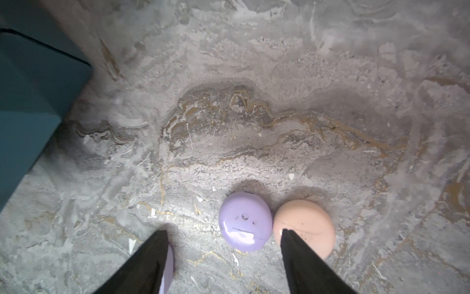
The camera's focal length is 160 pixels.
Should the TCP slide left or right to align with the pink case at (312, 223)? From what I can see, right.
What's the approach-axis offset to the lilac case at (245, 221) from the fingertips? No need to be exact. That'd be 39mm.
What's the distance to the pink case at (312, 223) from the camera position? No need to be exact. Depth: 133mm.
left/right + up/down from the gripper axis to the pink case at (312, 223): The alignment correction needed for the pink case at (312, 223) in the gripper's own frame is 70mm to the right and 25mm down.
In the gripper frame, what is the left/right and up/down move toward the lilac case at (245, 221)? Aligning the claw with the lilac case at (245, 221) in gripper coordinates takes 17mm to the right and 33mm down.
